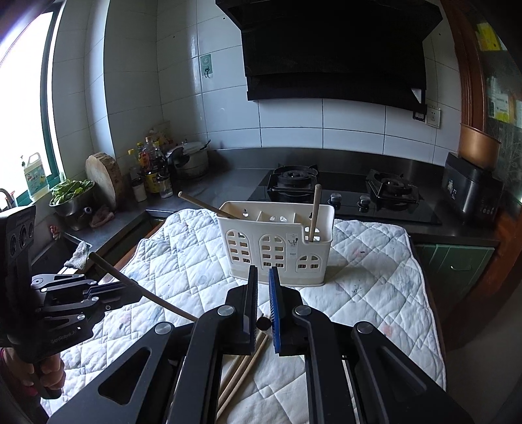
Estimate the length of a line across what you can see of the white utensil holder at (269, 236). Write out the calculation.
Physical size ≈ 18.6 cm
Edge pixels: (222, 241), (330, 246)
Size in pixels = √((330 − 222)² + (246 − 241)²) = 108 px
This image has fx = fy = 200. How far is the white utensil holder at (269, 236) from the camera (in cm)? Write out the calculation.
Distance = focal length × physical size / size in pixels = 200 × 18.6 / 108 = 34.4 cm
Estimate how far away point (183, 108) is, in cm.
103.1
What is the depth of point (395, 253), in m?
0.400
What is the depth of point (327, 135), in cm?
91.3
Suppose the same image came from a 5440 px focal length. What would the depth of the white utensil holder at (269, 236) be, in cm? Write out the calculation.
Distance = focal length × physical size / size in pixels = 5440 × 18.6 / 108 = 936.9 cm
